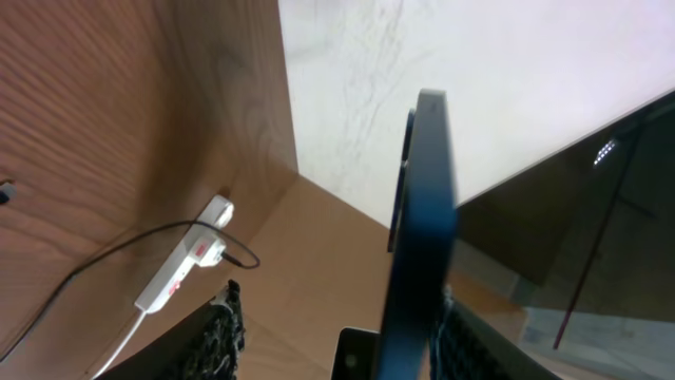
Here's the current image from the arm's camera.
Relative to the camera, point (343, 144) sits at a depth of 66.8 cm.
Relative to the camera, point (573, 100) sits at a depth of 29.8 cm.
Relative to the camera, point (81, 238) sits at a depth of 32.6 cm.
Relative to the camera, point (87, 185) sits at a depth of 29.3 cm.
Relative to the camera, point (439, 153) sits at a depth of 7.9 cm.
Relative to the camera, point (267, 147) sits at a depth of 66.1 cm.
